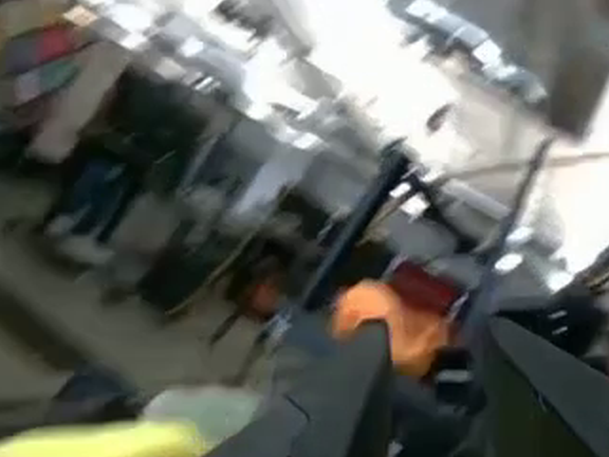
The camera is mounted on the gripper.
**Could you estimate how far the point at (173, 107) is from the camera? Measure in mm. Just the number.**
5072

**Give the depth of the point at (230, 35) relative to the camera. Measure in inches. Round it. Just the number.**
201

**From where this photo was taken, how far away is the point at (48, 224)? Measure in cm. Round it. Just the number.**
499

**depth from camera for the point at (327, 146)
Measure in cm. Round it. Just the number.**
516

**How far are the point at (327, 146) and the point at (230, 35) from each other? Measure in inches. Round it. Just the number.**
47

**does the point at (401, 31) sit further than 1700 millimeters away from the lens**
Yes

